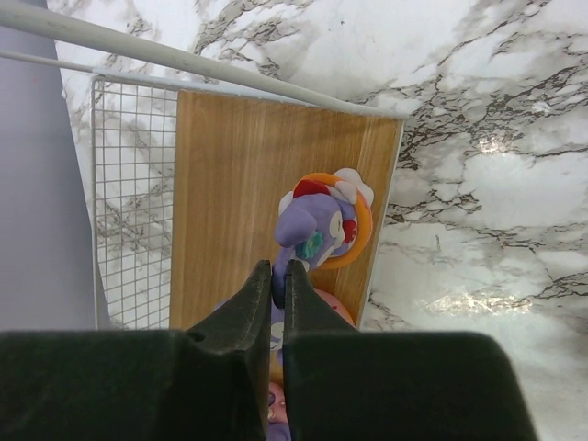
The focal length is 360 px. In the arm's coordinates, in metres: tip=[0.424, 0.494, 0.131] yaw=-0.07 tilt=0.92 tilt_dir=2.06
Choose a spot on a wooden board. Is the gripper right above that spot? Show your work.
Wooden board: at (243, 151)
Going straight down, the gripper lands at: (334, 250)
Offset right in the image ≈ -0.101 m
Offset up in the image ≈ 0.056 m
Image right, in the arm's axes = (cos(yaw), sin(yaw)) = (cos(-0.07), sin(-0.07)) = (0.998, -0.070)
Image up, in the arm's axes = (-sin(yaw), cos(yaw)) = (0.070, 0.998)
Move = offset right · image right + offset up · image up = -0.101 · (0.998, -0.070) + 0.056 · (0.070, 0.998) = (-0.097, 0.063) m
Target = tip + move = (0.424, 0.494) + (-0.097, 0.063) = (0.327, 0.557) m
Length of the move = √((-0.097)² + 0.063²) = 0.116 m
Lined up (within 0.02 m)? 0.116 ≥ 0.02, so no
